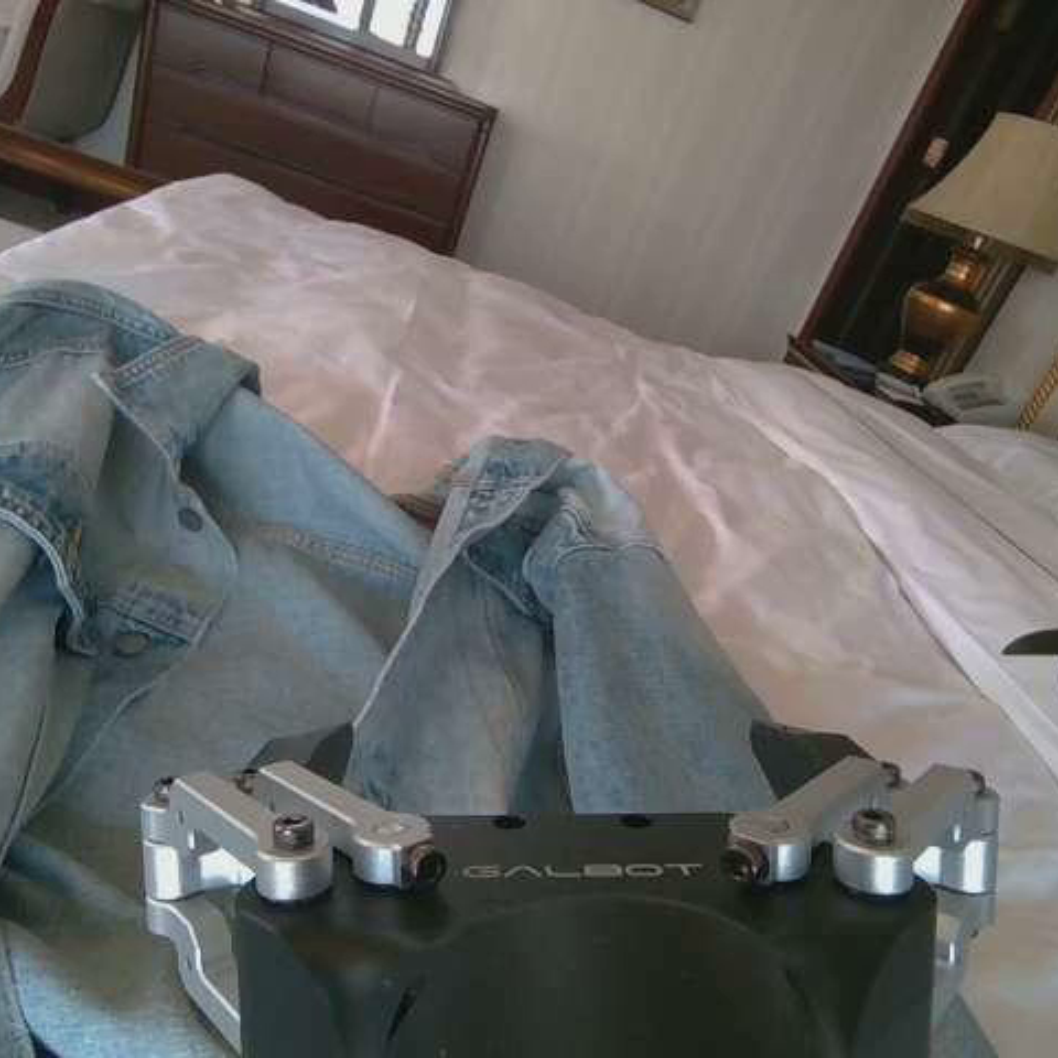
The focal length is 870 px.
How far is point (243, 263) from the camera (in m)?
1.19
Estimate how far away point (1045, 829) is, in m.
0.62
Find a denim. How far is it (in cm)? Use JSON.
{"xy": [159, 571], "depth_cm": 50.8}
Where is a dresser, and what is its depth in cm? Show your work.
Position in the image: (360, 137)
Opposite edges: (139, 70), (479, 164)
Size in pixels = sqrt((479 - 139)**2 + (164 - 70)**2) = 353 px
Real size ~ 115.8 cm
Distance = focal length * real size / size in pixels = 870 * 115.8 / 353 = 285.4 cm
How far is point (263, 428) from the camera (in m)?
0.58
